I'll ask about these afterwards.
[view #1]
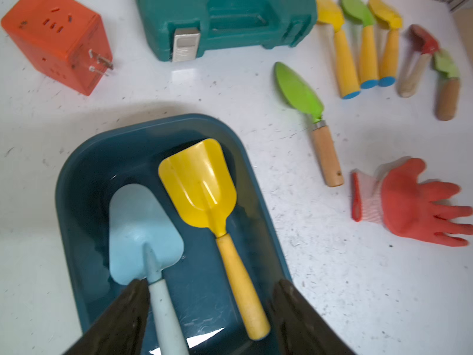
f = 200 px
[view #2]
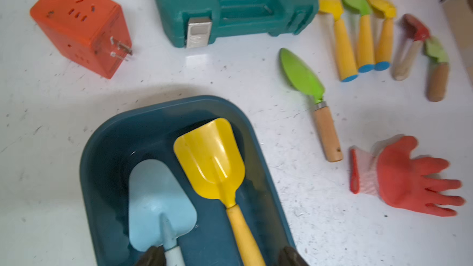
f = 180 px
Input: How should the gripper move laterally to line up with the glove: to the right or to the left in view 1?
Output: right
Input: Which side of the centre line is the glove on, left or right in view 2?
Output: right
